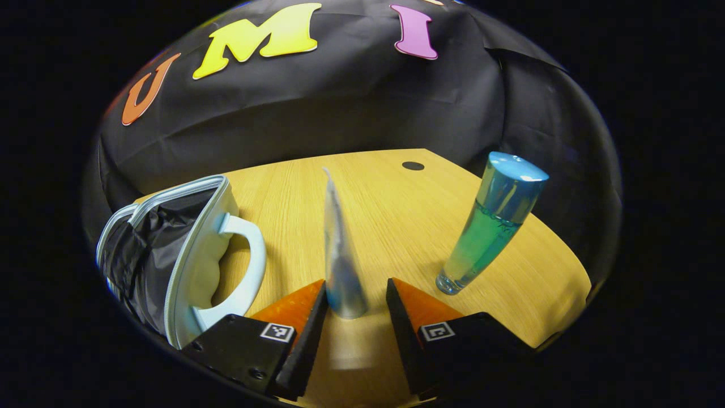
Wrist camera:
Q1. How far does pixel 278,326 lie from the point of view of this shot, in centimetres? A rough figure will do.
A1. 6

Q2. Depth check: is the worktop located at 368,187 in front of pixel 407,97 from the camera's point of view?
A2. yes

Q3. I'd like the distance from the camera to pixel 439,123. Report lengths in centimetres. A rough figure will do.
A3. 46

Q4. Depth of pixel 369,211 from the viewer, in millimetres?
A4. 252

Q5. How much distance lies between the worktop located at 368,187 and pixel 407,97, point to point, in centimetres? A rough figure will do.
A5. 33

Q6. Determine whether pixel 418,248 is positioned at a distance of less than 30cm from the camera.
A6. yes

